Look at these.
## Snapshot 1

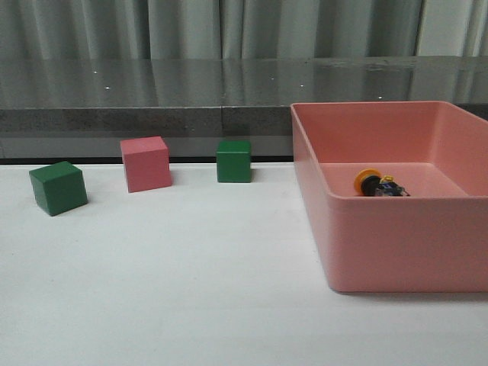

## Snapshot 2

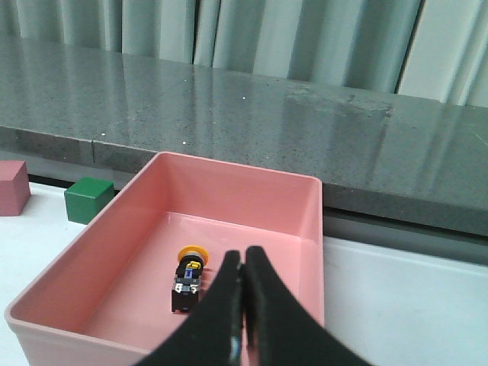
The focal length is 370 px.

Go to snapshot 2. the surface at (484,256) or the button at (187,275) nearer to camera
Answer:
button at (187,275)
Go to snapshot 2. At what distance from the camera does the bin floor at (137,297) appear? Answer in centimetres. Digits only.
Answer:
43.1
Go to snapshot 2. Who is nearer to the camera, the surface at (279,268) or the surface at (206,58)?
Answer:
surface at (279,268)
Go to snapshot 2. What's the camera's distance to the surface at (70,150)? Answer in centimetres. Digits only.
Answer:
58.7
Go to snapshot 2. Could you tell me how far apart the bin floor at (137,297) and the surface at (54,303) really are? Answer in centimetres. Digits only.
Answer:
11.0
